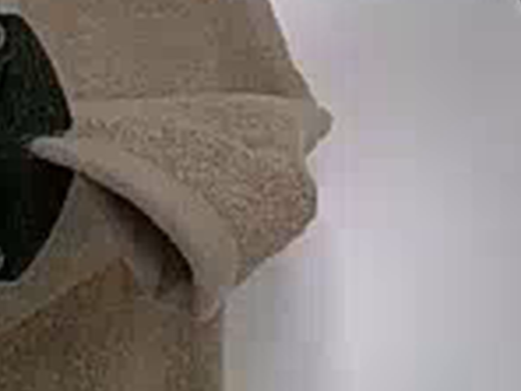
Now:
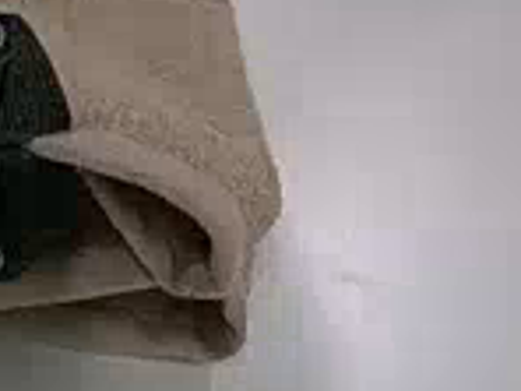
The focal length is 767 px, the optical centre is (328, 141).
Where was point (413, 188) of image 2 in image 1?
out of view
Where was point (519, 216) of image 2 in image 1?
out of view
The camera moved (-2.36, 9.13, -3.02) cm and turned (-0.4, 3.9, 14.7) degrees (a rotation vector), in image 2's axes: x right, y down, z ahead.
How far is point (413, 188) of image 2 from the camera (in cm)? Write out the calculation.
Match in image 1: out of view, so can't triangulate
Depth ≈ 35.5 cm
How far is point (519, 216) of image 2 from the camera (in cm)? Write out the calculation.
Match in image 1: out of view, so can't triangulate
Depth ≈ 37.0 cm
